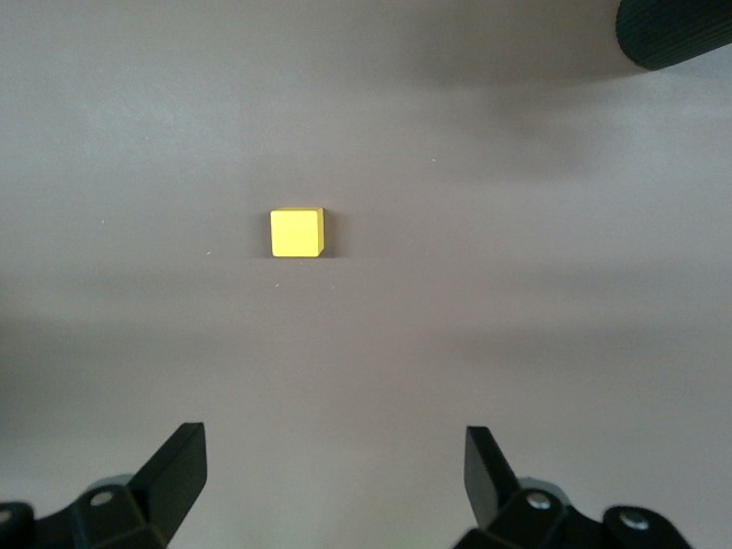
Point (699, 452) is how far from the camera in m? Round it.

0.57 m

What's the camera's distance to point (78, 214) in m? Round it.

0.52 m

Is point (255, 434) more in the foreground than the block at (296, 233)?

nope

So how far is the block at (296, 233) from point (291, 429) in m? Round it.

0.27 m

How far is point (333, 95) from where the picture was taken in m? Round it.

0.49 m

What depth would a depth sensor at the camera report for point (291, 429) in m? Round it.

0.58 m

